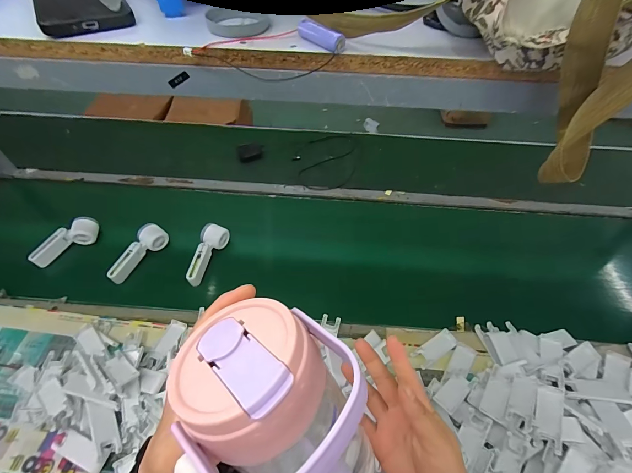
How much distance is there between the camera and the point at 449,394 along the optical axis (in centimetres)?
58.4

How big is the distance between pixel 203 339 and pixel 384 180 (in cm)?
93.9

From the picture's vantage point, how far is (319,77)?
28.8 cm

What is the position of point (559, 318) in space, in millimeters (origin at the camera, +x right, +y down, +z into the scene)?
(871, 292, 1123)

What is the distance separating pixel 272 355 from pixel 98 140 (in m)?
1.147

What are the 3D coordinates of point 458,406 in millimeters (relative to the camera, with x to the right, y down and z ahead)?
(256, 305, 564)

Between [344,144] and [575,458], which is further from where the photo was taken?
[344,144]

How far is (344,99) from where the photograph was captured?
30.1 cm

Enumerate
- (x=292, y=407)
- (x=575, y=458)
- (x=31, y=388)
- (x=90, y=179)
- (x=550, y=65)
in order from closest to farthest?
(x=292, y=407) → (x=550, y=65) → (x=575, y=458) → (x=31, y=388) → (x=90, y=179)

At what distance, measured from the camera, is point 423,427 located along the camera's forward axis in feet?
0.902

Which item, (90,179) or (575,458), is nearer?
(575,458)

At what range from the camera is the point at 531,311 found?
107.7 centimetres

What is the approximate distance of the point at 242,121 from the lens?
2056 millimetres

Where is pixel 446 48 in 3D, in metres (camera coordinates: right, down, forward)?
(0.117, -0.170, 0.283)

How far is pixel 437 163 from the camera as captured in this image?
41.85 inches

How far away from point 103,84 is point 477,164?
114.7 cm

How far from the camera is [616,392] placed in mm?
582

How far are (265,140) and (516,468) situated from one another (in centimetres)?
102.8

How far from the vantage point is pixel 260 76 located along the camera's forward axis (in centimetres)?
28.8

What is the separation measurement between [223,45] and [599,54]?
28.5 cm

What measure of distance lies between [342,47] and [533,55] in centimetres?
15.2

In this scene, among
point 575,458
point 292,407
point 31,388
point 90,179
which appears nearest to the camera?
point 292,407
